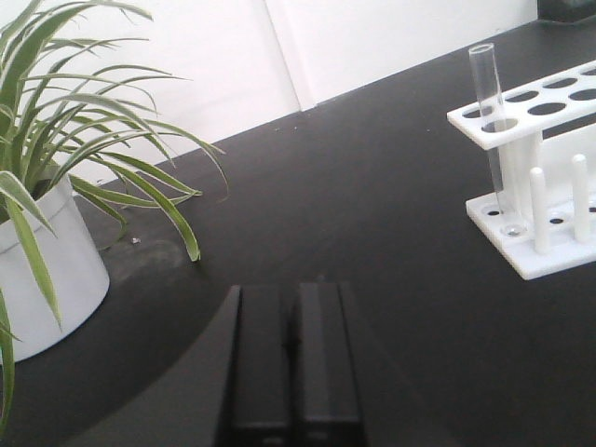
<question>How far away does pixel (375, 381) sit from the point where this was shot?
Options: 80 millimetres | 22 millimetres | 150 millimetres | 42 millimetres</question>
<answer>80 millimetres</answer>
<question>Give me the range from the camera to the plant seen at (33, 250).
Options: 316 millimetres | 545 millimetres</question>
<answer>316 millimetres</answer>
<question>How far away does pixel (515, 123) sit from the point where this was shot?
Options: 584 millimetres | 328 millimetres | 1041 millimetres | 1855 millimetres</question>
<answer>328 millimetres</answer>
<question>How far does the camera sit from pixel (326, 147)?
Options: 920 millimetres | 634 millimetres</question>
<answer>634 millimetres</answer>
